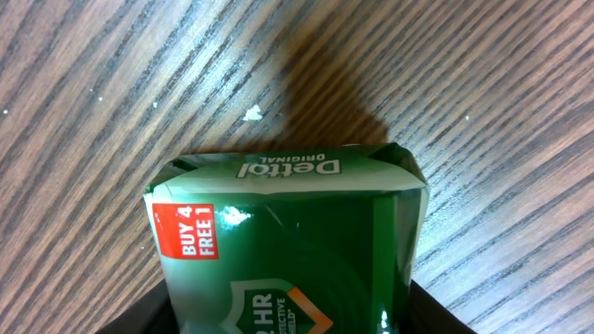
Less than 1in from the camera: is that where the spot at pixel (208, 214) is?
[A] Yes
[B] No
Answer:
[B]
Less than 2in from the camera: is that where the spot at pixel (97, 155) is?
[A] No
[B] Yes
Answer:
[A]
Less than 1.4in from the camera: is that where the spot at pixel (448, 65) is?
[A] No
[B] Yes
Answer:
[A]
